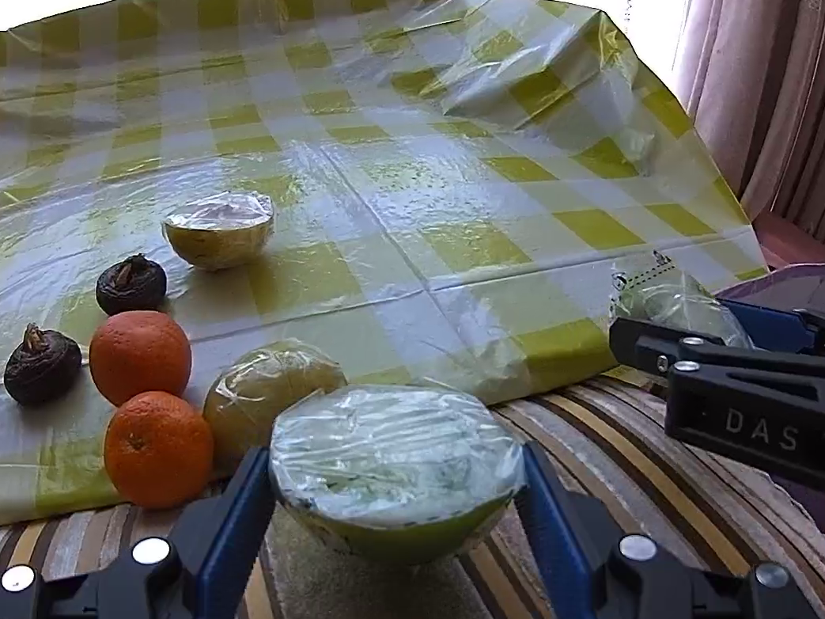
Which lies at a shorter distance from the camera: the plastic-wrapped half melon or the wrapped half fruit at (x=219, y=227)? the plastic-wrapped half melon
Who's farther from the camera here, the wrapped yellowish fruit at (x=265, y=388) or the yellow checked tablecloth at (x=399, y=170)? the yellow checked tablecloth
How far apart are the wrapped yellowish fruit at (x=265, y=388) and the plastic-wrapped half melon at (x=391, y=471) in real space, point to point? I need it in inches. 3.1 inches
